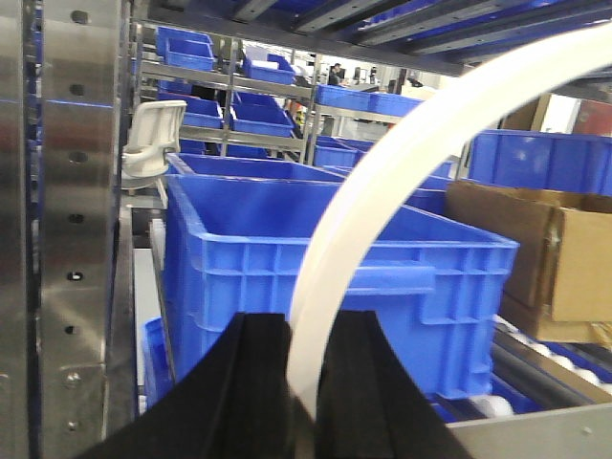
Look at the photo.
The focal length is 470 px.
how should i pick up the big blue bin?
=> hold it level by its rim
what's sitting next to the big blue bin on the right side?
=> a brown cardboard box
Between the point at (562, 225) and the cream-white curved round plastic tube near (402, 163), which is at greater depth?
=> The point at (562, 225)
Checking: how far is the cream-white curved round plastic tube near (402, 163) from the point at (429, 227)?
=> 52.4 cm
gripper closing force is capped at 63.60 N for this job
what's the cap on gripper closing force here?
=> the closing force is capped at 63.60 N.
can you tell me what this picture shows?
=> a big blue plastic bin on a roller conveyor beside a cardboard box, with shelves of more blue bins behind and a curved white tube and dark gripper parts up close.
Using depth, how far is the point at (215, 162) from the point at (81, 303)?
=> 82.3 cm
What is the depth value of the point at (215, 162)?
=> 117.3 cm
